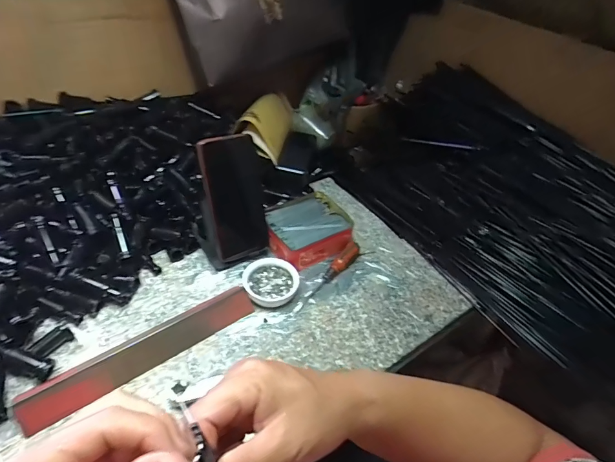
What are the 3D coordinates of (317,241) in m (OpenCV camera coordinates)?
(0.015, 0.016, 0.585)

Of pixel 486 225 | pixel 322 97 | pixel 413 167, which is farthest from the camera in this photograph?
pixel 322 97

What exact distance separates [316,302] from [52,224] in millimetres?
373

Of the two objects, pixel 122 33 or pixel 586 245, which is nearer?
pixel 586 245

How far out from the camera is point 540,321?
528 mm

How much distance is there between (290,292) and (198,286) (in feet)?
0.428

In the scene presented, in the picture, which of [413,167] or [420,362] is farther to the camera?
[420,362]

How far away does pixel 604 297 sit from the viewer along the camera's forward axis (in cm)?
49.0

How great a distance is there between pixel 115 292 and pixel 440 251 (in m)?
0.483

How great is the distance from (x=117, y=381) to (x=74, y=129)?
1.249 feet

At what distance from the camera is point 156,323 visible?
0.483m

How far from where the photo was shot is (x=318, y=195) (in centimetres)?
64.6

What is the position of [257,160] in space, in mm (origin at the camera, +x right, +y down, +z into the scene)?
(-88, -124, 669)

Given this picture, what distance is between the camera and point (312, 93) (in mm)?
834

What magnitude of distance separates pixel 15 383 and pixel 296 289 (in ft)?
1.098

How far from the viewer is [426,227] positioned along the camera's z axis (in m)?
0.646

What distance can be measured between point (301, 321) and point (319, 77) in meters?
0.564

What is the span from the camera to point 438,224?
64.4cm

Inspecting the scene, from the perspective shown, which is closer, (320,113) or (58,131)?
(58,131)

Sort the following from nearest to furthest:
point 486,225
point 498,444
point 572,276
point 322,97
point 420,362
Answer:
point 498,444 → point 572,276 → point 486,225 → point 322,97 → point 420,362

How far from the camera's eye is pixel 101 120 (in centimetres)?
59.6

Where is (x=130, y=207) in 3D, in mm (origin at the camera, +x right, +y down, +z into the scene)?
(-251, -33, 542)

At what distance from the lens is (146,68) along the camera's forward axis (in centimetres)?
67.3
